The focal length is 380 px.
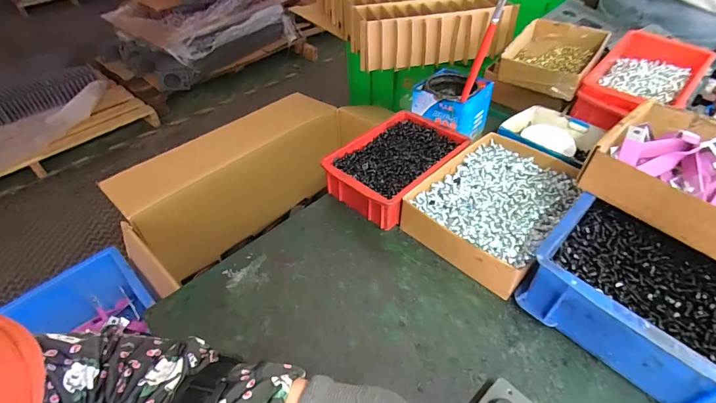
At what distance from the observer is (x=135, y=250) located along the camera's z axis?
716 mm

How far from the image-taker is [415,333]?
1.288 ft

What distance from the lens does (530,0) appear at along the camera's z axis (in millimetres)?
1211

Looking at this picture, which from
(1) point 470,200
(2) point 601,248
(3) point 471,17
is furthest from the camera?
(3) point 471,17

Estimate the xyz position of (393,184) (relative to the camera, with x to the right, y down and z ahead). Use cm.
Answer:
(4.7, -2.3, 49.4)

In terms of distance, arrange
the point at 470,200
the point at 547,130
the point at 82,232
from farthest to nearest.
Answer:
the point at 82,232 > the point at 547,130 > the point at 470,200

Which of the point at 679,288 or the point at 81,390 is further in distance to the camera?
the point at 679,288

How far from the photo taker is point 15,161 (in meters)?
1.970

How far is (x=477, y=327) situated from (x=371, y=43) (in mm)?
574

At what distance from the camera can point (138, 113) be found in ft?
7.370

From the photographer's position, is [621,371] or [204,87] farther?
[204,87]

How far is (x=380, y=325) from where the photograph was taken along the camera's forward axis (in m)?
0.402

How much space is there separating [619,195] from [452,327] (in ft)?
0.745

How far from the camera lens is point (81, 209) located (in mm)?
1844

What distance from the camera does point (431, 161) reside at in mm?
527

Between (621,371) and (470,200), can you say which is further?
(470,200)

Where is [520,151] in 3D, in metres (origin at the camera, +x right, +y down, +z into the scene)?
(0.239, -0.073, 0.552)

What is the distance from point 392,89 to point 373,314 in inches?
31.94

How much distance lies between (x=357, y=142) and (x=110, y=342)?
382 mm

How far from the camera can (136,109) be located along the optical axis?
2261 millimetres

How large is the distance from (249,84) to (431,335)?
2.552 metres

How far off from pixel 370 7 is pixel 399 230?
1.791 ft

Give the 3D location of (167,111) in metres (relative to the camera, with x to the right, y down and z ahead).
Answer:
(-1.153, -0.544, 2.278)
